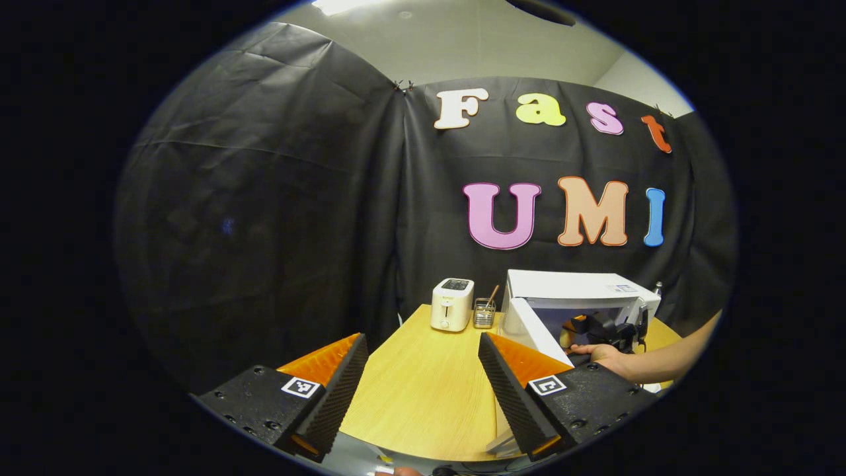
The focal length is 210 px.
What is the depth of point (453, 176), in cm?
84.2
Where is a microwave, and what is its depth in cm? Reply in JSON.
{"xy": [568, 291], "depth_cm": 37.7}
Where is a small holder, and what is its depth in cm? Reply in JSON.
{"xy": [484, 316], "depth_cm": 66.0}
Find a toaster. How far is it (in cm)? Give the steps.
Pixel: (451, 303)
Opposite edges: (431, 303), (472, 307)
Span in the image = sqrt((472 - 431)^2 + (307 - 303)^2) = 41 px
Actual span: about 12.9 cm
Depth = focal length * actual span / span in the image = 210 * 12.9 / 41 = 66.1 cm
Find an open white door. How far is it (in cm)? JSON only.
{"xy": [535, 334], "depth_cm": 23.5}
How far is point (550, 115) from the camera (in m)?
0.623
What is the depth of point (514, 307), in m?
0.341
